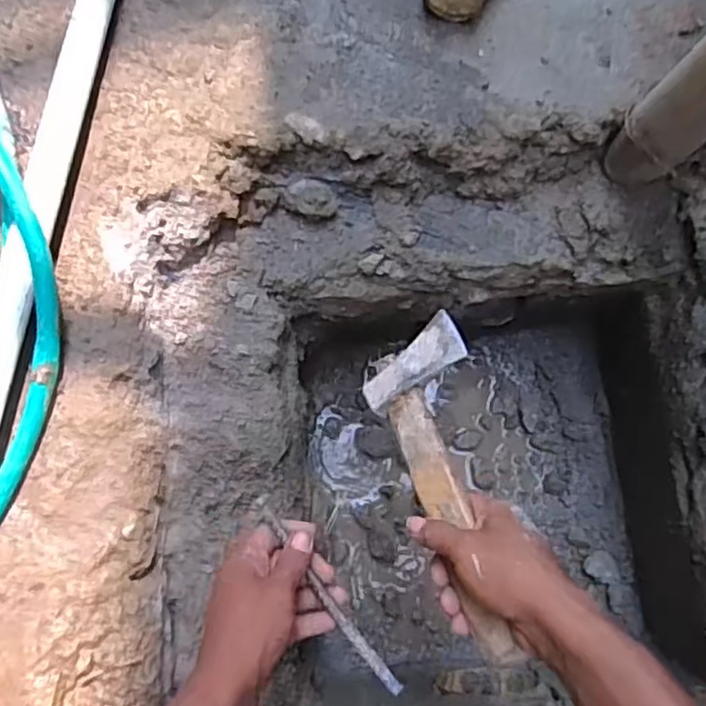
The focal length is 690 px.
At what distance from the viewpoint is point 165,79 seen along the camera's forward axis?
650 mm

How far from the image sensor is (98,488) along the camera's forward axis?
59.4 centimetres

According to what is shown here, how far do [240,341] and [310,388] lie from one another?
252mm

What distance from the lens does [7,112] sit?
0.634m

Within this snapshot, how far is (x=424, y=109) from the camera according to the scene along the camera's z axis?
64.6cm

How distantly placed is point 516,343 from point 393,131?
38.8cm

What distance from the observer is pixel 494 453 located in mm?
904

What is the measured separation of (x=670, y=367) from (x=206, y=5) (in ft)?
1.950

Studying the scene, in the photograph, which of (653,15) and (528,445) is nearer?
(653,15)

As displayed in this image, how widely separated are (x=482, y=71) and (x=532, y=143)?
0.085 metres

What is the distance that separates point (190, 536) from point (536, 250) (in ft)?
1.443

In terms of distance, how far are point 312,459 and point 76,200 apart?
44.0cm

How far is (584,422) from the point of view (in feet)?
2.978

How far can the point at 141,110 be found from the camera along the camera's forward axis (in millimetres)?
644

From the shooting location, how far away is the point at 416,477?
564 mm

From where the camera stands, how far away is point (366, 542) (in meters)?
0.890

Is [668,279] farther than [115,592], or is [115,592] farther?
[668,279]

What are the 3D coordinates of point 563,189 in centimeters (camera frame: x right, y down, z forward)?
(21.8, -16.9, 70.6)

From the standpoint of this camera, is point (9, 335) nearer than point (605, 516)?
Yes

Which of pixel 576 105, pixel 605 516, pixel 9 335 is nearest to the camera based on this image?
pixel 9 335

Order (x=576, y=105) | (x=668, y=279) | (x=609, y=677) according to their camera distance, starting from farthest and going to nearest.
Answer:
1. (x=668, y=279)
2. (x=576, y=105)
3. (x=609, y=677)

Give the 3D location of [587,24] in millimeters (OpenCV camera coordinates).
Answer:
(228, -321, 658)

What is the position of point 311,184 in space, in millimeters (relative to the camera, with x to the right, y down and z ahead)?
(-42, -169, 680)
